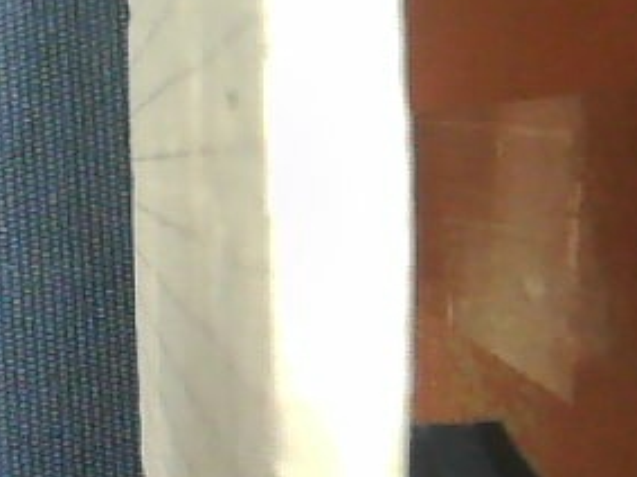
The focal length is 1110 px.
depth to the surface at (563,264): 0.177 meters
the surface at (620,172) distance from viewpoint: 0.156 meters
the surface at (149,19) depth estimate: 0.136 meters
